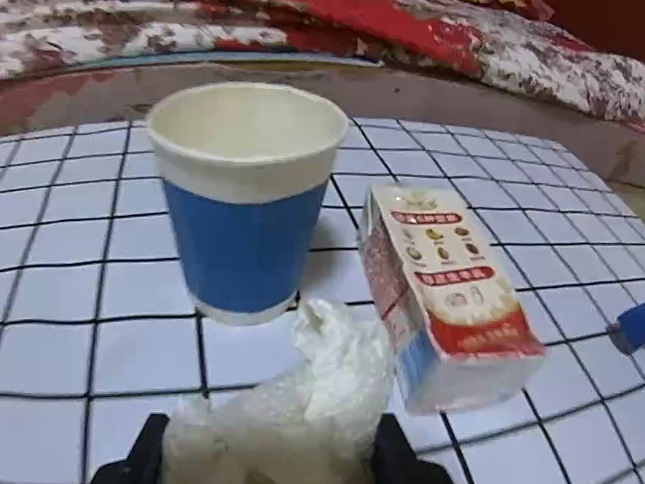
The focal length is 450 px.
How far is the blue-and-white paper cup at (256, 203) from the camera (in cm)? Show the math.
Actual size ≈ 5.7 cm
Opposite edges: (161, 174), (315, 222)
Size in pixels = √((315 - 161)² + (222 - 174)²) = 161 px
Distance = focal length · actual size / size in pixels = 450 · 5.7 / 161 = 15.9 cm
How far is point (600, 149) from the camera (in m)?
0.492
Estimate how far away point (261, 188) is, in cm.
13.5
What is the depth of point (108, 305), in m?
0.191
